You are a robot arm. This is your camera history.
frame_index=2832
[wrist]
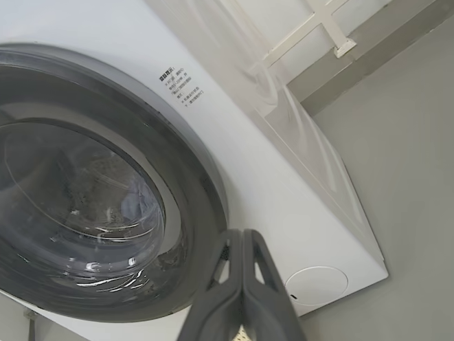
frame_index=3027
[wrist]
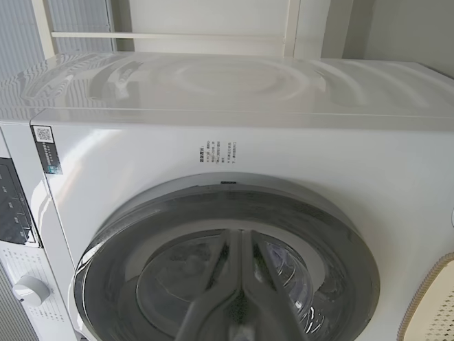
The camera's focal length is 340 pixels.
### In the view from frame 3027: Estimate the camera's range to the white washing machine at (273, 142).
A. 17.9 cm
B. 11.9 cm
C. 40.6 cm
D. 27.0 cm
C.

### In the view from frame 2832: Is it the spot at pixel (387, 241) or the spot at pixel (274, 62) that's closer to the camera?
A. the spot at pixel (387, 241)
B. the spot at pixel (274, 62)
A.

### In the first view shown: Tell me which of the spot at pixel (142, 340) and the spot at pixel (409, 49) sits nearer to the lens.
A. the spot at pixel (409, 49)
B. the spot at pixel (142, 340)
B.

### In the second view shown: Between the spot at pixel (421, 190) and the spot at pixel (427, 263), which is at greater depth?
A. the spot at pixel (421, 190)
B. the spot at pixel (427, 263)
B.

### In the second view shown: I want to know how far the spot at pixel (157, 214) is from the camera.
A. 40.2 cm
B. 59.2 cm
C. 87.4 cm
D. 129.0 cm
A.

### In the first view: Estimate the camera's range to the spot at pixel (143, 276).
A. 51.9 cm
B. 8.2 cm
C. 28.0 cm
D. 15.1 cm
A.

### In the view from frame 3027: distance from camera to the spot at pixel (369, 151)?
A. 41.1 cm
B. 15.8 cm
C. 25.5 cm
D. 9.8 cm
A.

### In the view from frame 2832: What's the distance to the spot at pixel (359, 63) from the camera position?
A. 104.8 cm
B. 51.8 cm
A.

